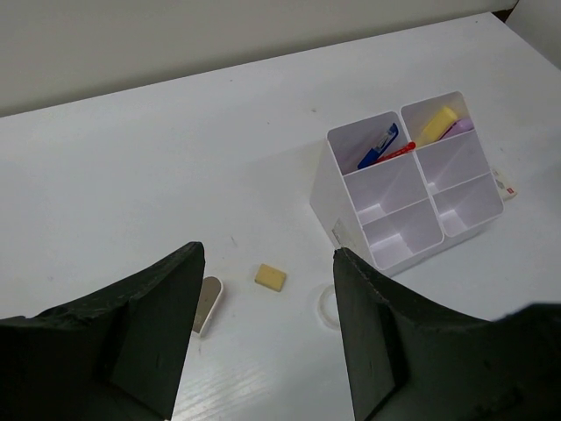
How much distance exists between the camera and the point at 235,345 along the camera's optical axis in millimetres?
377

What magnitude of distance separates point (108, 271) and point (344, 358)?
0.290 metres

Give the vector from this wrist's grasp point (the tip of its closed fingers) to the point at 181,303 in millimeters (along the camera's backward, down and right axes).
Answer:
(32, 14, -28)

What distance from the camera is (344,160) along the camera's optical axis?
0.419m

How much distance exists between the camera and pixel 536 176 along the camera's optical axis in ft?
1.752

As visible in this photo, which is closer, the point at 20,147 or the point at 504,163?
the point at 20,147

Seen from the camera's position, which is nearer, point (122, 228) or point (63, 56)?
point (122, 228)

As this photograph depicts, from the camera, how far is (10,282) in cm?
38.9

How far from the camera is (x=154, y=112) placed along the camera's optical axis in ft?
1.749

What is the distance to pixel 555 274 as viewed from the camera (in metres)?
0.452

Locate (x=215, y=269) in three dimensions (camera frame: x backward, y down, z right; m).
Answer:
(-0.418, 0.068, -0.079)

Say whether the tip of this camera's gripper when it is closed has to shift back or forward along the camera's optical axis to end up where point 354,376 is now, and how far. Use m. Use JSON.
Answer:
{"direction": "back", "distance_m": 0.047}

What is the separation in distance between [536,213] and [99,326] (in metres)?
0.597

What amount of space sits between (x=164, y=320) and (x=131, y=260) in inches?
13.65

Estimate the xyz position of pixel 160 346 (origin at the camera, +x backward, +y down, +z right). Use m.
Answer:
(-0.098, 0.038, -0.034)

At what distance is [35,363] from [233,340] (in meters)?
0.348

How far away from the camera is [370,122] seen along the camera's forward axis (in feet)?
1.262

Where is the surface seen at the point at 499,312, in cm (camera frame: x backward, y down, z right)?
(-42.1, 12.2, 27.0)

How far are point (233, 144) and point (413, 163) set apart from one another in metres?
0.258

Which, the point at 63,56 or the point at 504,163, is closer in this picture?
the point at 63,56

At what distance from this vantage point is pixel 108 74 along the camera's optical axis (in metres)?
0.527

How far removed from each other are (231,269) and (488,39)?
0.720 m

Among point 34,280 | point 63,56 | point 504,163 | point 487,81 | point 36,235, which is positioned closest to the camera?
point 34,280

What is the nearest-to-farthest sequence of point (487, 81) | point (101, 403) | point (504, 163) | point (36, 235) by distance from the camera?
point (101, 403), point (36, 235), point (504, 163), point (487, 81)

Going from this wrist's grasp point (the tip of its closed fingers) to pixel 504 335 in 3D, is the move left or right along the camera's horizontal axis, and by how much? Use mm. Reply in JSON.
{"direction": "right", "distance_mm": 32}

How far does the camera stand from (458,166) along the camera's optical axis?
45.2 cm

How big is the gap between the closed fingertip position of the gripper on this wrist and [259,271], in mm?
266
